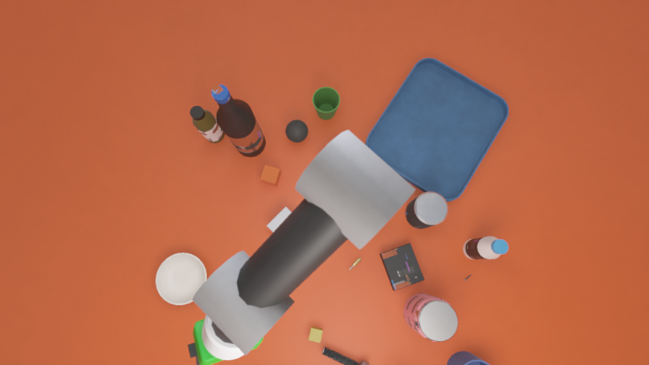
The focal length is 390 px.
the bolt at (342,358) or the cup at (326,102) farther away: The cup
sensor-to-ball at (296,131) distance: 37.0 inches
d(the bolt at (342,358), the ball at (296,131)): 20.9 inches
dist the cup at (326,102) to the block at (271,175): 9.5 inches
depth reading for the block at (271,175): 36.8 inches
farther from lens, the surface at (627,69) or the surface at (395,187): The surface at (627,69)
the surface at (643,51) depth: 41.1 inches
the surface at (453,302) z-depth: 35.9 inches
